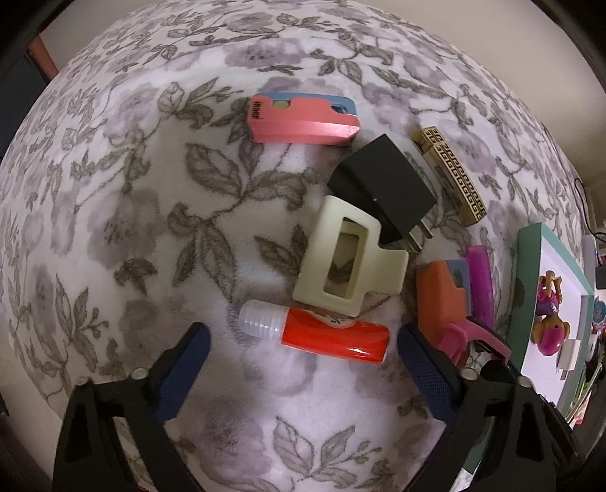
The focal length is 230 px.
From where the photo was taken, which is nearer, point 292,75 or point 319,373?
point 319,373

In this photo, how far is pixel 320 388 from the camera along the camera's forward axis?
4.82 inches

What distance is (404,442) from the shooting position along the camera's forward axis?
12.0cm

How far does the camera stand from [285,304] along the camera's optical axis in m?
0.127

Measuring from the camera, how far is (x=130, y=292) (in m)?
0.119

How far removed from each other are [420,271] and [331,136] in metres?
0.099

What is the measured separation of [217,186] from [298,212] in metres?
0.053

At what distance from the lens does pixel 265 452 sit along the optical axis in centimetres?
11.2

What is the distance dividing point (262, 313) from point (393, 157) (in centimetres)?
10.9

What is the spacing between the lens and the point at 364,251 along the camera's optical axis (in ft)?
0.368

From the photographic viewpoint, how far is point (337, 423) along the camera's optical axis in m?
0.120

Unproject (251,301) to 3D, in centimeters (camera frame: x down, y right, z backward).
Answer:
(2.1, -2.6, -11.6)

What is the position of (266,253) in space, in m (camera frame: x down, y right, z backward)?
(-0.004, -0.020, -0.130)

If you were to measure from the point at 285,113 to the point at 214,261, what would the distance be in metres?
0.099

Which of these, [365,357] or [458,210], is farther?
[458,210]

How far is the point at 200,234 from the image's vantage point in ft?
0.420

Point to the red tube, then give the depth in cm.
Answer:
[326,333], 10.6 cm

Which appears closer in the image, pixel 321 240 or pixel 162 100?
pixel 321 240
